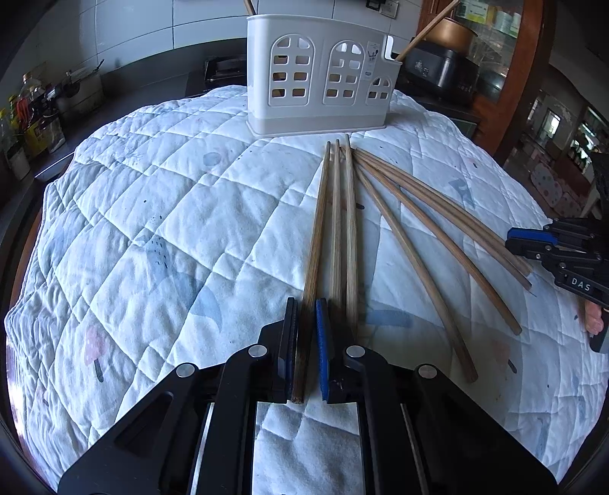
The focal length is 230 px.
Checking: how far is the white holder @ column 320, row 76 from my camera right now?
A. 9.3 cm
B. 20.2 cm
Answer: B. 20.2 cm
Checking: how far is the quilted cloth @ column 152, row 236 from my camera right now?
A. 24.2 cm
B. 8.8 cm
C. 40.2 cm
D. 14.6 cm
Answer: D. 14.6 cm
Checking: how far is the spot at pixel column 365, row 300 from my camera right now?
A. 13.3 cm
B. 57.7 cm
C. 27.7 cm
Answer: A. 13.3 cm
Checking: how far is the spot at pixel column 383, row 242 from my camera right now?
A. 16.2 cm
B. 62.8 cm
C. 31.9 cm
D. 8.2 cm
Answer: A. 16.2 cm
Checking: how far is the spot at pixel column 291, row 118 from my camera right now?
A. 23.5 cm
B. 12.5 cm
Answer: A. 23.5 cm
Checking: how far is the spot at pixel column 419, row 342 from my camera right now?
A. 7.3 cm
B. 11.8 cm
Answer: B. 11.8 cm
